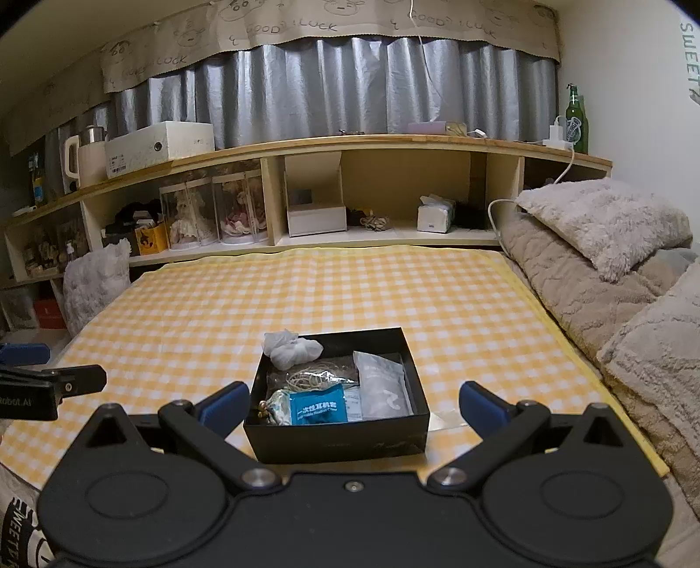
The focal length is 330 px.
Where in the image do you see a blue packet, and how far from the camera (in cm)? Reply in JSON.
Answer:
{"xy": [319, 408], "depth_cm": 33.8}

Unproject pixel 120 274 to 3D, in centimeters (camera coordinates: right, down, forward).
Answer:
(-72.7, -9.0, 79.7)

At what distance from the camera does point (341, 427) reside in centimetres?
30.8

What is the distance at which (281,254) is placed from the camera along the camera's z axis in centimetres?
84.7

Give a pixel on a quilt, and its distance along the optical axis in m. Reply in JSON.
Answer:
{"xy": [583, 298], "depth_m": 0.487}

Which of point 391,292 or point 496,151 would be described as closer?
point 391,292

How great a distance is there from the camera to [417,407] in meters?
0.37

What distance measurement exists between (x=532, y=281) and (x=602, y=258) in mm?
175

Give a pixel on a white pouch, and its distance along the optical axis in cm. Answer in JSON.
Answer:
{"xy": [384, 386], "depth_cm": 37.4}

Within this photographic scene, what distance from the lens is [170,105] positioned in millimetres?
908

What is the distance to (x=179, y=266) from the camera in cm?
82.3

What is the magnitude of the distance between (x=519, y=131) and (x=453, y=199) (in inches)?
14.92

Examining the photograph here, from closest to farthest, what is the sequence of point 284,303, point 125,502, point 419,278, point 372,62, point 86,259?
1. point 125,502
2. point 284,303
3. point 419,278
4. point 86,259
5. point 372,62

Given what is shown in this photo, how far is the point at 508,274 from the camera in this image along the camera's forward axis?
0.72 m

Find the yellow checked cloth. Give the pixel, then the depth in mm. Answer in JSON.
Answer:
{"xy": [351, 296], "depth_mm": 661}

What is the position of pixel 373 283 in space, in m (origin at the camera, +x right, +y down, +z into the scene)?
(0.035, -0.043, 0.705)

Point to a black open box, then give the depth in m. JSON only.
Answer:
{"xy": [337, 439], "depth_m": 0.316}

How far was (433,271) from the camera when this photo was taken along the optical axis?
740mm

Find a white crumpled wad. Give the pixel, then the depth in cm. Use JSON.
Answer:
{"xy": [290, 349], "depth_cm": 41.4}

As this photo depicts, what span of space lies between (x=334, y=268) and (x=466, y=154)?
62.8 cm

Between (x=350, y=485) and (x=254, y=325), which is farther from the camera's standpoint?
(x=254, y=325)

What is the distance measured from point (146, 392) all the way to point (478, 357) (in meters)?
0.53

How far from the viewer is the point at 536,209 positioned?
0.67m
